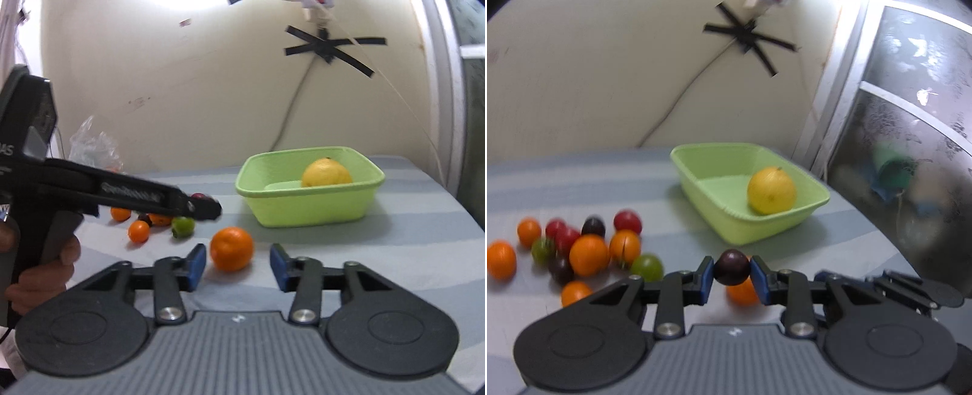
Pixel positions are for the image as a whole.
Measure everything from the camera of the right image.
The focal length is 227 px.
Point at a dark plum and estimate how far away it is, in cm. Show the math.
Location: (732, 267)
Endpoints: (718, 258), (746, 278)
Apparent span = √((746 - 718)² + (278 - 258)²) = 34 px
Real span ≈ 2.2 cm
Depth = focal length × real span / apparent span = 227 × 2.2 / 34 = 14.7 cm
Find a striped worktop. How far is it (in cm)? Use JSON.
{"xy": [835, 240], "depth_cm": 29.1}
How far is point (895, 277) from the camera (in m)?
0.154
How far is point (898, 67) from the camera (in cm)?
34.5
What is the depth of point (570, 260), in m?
0.144
